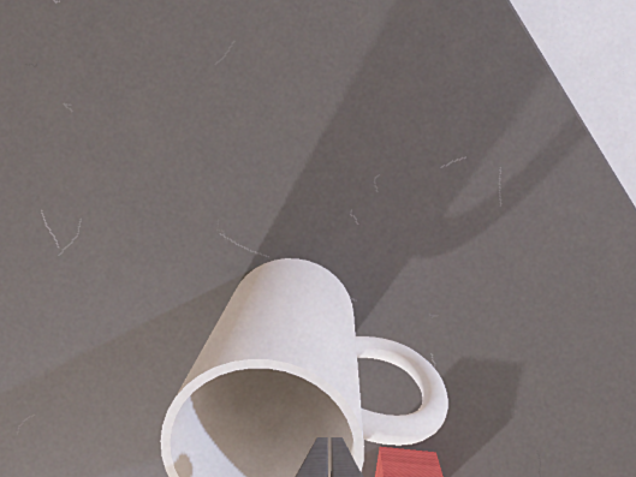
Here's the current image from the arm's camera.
From the lens, the mug at (278, 411) is about 23.8 cm away.
From the lens, point (416, 28) is about 23.5 cm away.
The estimated depth of point (589, 192) from the camera is 24.9 cm.
